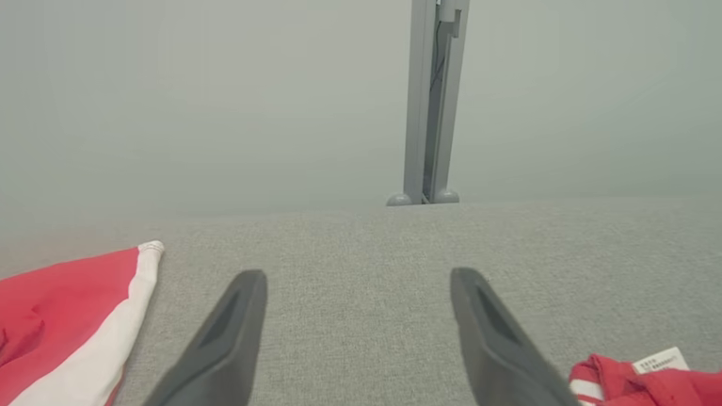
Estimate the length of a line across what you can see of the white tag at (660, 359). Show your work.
Real size ≈ 2.3 cm
Opposite edges: (634, 362), (683, 358)
Size in the image = sqrt((683 - 634)^2 + (362 - 358)^2) = 49 px
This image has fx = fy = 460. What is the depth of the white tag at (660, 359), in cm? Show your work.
Depth = focal length * real size / size in the image = 460 * 2.3 / 49 = 21.6 cm
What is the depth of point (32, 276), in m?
0.328
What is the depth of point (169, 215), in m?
0.723
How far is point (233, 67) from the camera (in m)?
0.610
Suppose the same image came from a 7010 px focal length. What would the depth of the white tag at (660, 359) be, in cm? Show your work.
Depth = focal length * real size / size in the image = 7010 * 2.3 / 49 = 329.0 cm
